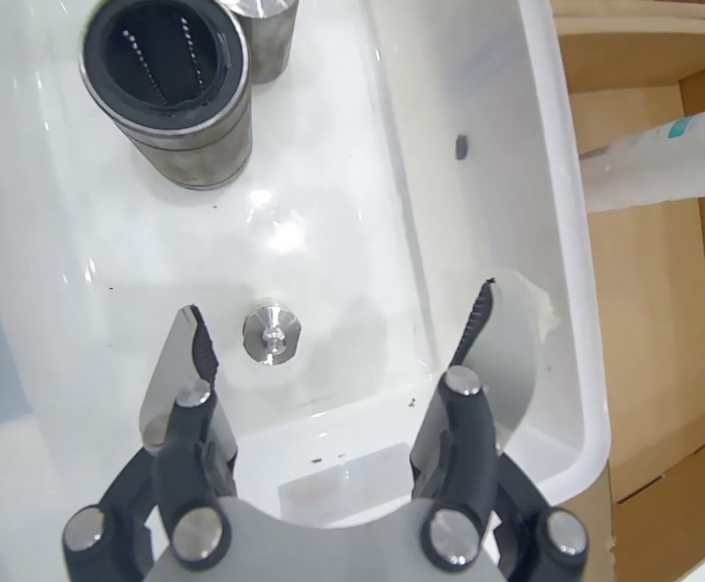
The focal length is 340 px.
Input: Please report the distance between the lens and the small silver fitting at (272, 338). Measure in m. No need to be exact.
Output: Around 0.18 metres.
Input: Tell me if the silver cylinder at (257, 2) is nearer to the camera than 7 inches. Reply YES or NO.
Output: YES.
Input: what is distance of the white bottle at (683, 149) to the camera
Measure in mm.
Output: I'd estimate 151 millimetres.
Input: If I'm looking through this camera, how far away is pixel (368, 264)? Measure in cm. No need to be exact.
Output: Maybe 20 centimetres.
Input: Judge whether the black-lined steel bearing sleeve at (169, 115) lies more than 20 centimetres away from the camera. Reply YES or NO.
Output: NO.
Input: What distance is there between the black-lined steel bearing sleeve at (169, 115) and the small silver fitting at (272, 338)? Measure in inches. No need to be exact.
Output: They're about 4 inches apart.
